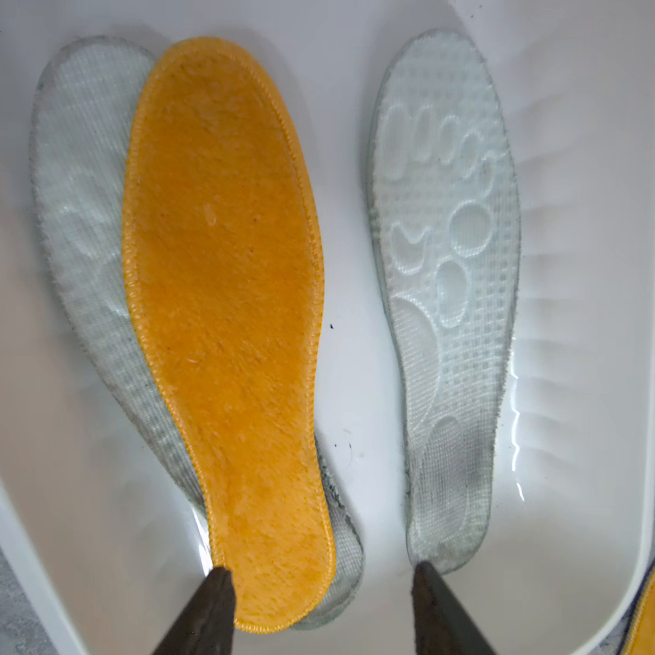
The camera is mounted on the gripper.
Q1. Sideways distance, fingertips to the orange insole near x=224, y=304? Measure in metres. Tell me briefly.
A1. It comes to 0.04 m left.

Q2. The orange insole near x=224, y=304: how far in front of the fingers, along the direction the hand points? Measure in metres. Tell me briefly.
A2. Around 0.08 m to go.

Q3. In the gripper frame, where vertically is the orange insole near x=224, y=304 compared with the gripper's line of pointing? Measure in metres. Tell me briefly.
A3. Around 0.04 m up, I think.

